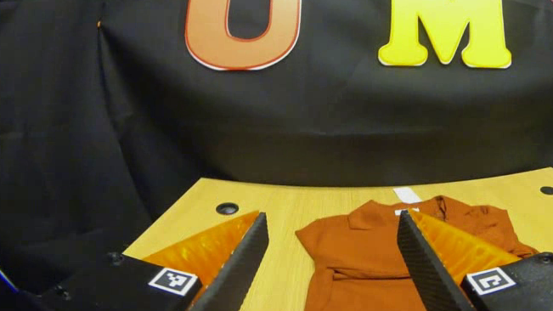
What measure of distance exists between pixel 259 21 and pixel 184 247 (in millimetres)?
592

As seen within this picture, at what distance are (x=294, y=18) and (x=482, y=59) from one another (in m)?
0.478

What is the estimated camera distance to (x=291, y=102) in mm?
623

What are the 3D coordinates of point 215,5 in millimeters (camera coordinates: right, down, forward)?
(-170, -394, 556)

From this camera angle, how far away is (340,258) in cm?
39.2

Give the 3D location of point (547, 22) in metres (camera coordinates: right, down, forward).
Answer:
(0.715, -0.370, 0.363)

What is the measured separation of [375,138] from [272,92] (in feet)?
0.917

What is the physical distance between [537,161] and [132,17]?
1.258 metres

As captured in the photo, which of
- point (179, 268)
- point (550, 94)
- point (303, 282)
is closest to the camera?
point (179, 268)

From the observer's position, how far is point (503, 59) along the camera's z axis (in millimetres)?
457

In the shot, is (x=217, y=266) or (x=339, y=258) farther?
(x=339, y=258)

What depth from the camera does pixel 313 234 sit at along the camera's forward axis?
0.479 meters

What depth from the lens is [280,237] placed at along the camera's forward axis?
1.598ft

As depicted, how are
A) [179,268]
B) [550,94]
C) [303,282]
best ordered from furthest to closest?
[550,94] → [303,282] → [179,268]

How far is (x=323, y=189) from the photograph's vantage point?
2.312ft

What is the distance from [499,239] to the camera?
36.3 centimetres

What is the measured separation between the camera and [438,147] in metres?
0.606

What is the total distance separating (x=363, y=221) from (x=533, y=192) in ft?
1.536

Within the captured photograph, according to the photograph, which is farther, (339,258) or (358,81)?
(358,81)

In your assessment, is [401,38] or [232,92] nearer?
[401,38]

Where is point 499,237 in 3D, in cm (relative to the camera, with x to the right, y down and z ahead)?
(39.4, 20.8, 36.8)

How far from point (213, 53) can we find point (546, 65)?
0.891 metres

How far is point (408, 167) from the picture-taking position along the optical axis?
2.136 ft
